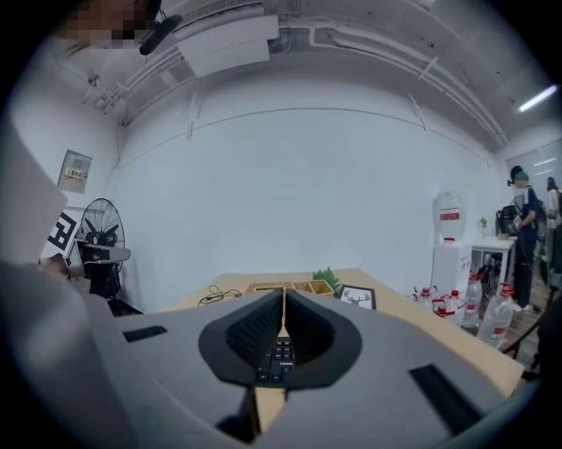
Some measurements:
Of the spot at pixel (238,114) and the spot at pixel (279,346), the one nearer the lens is the spot at pixel (279,346).
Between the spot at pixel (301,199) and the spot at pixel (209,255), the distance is 0.801 m.
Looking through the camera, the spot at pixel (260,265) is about 0.887 m away.
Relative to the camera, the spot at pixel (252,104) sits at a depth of 1.001 m.
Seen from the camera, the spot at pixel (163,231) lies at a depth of 0.989 m.
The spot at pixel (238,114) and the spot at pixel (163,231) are 1.305 m apart.
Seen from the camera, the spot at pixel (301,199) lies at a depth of 0.893 m.
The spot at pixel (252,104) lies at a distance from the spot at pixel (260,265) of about 1.450 m.
